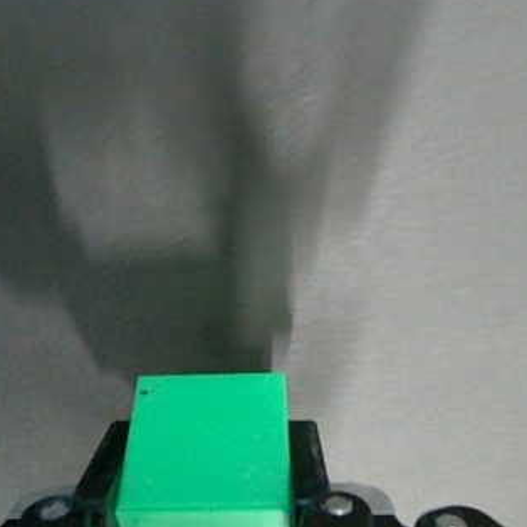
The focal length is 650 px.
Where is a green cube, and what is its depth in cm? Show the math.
Location: (203, 509)
Endpoints: (121, 484), (291, 484)
Size in pixels = 291 - 121 = 170 px
Real size ≈ 3.4 cm
Depth = focal length × real size / size in pixels = 650 × 3.4 / 170 = 13.0 cm
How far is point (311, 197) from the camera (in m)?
0.144
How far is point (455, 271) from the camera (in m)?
0.158
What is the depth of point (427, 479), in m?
0.207
